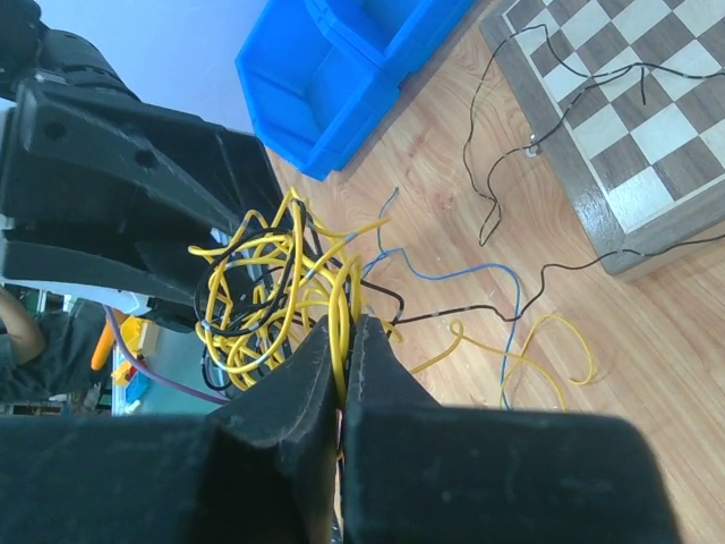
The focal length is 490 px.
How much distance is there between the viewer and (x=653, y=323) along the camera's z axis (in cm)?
31.0

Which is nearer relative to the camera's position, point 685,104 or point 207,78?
point 685,104

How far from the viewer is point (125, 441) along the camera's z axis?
33mm

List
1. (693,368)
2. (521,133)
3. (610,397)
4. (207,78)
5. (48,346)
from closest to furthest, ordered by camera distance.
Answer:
1. (693,368)
2. (610,397)
3. (521,133)
4. (207,78)
5. (48,346)

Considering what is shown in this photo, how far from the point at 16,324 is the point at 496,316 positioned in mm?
1726

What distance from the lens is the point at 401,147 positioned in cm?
54.5

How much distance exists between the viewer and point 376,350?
4.30 inches

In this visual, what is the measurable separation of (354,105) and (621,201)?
0.32 metres

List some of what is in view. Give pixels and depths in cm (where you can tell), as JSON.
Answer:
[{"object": "thin black wire", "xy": [668, 73]}, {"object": "chequered wooden chessboard", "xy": [704, 113], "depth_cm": 29.2}]

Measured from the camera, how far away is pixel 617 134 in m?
0.33

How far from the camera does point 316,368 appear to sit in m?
0.10

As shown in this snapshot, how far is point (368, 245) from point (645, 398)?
12.44 inches

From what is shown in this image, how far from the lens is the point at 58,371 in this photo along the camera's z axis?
1.70m

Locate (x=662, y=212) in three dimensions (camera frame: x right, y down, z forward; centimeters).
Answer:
(18.6, -3.7, 29.8)

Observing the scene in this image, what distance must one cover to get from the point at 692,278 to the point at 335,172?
1.416ft

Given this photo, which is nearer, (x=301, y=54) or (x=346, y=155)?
(x=346, y=155)

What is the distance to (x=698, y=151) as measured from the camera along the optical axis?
0.953 feet

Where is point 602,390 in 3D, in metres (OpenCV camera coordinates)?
(0.161, 0.079, 0.324)
